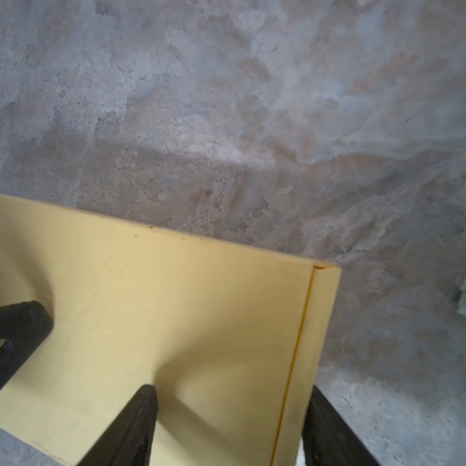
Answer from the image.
**Question:** Determine the lateral and vertical displacement of the end effector required to align it with the yellow box at column 145, row 291 in the tool frame. Answer in a sentence.
**Answer:** To point right at the yellow box at column 145, row 291, I need to shift 0.027 m to the left and 0.032 m up.

**Question:** In the approach direction, what's the distance between the fingertips and the yellow box at column 145, row 291? Answer in a sentence.
**Answer:** Along the tool axis, the yellow box at column 145, row 291 sits beyond the tool tip by 0.018 m.

